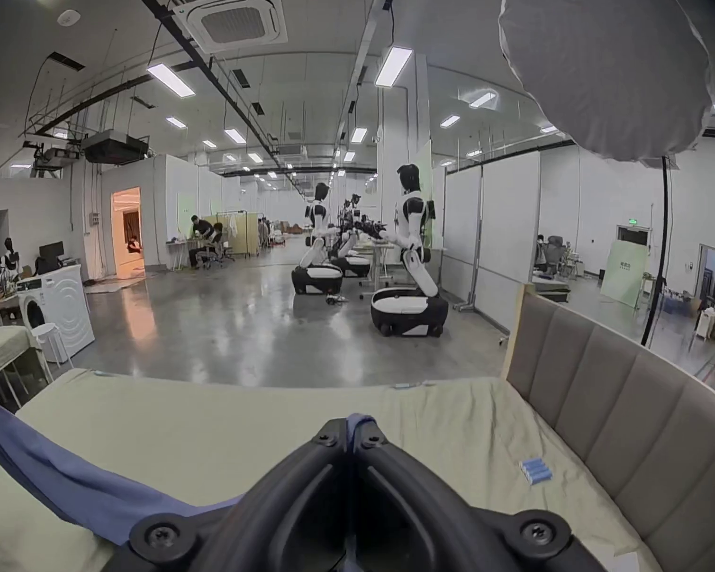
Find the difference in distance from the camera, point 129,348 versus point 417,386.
About 1.08 meters.
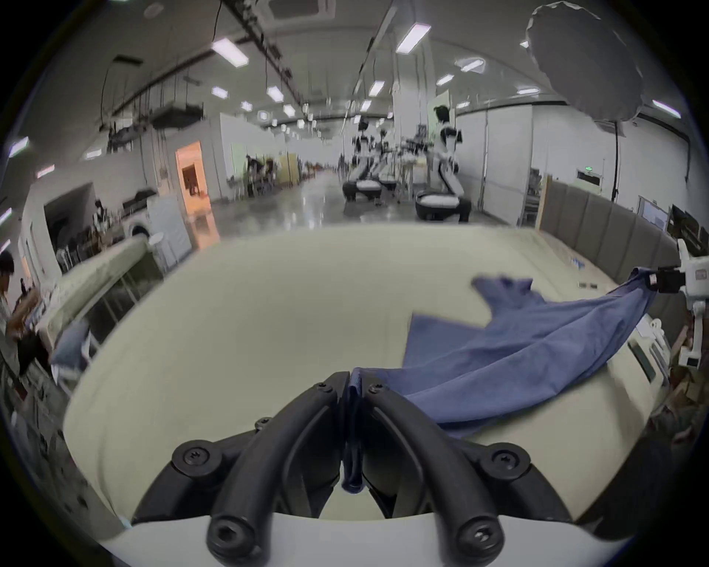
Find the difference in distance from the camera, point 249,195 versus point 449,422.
About 5.62 meters.
